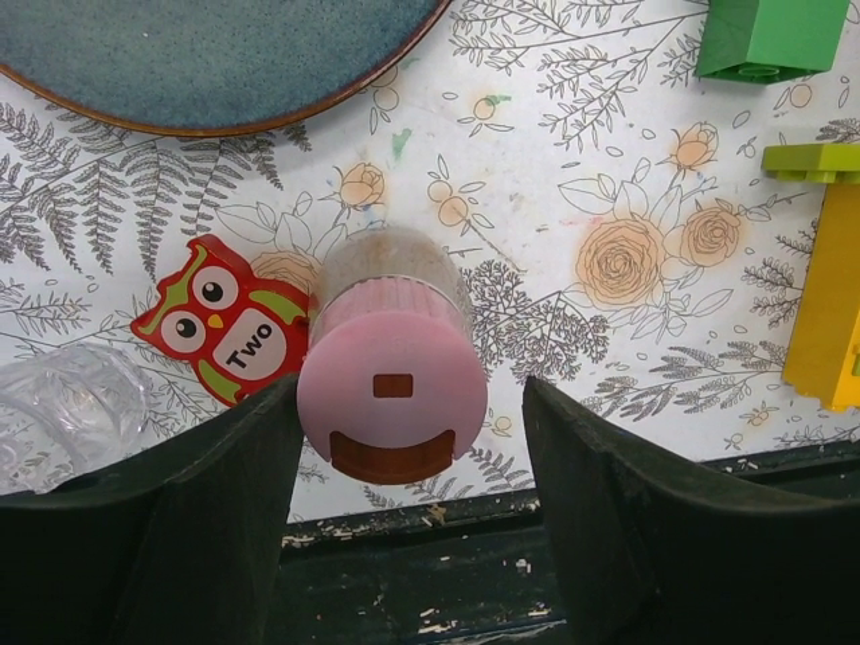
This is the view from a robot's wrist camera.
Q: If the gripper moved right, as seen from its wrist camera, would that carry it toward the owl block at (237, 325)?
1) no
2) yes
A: 1
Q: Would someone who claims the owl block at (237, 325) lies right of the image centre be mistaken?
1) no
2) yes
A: 2
